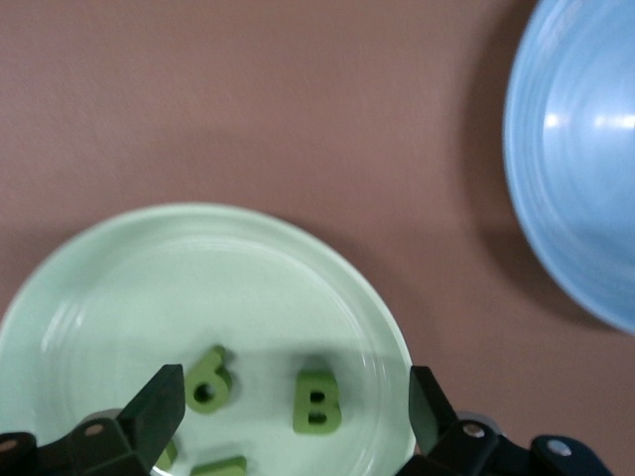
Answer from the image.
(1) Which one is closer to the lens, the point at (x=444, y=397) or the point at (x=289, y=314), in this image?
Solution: The point at (x=444, y=397) is in front.
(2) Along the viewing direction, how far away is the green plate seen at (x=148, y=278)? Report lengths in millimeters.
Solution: About 189 millimeters.
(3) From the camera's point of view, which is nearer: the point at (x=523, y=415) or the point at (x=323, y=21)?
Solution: The point at (x=323, y=21) is closest.
